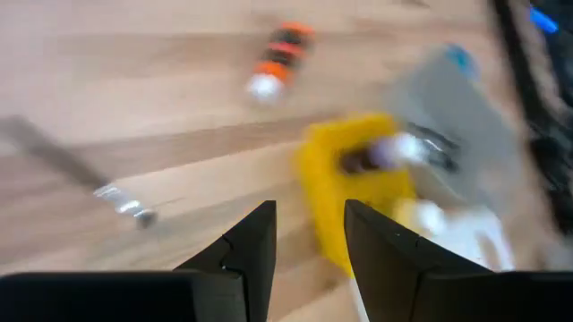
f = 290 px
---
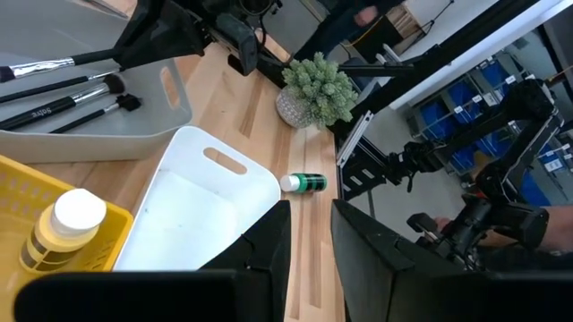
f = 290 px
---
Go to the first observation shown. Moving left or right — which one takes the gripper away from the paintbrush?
Right

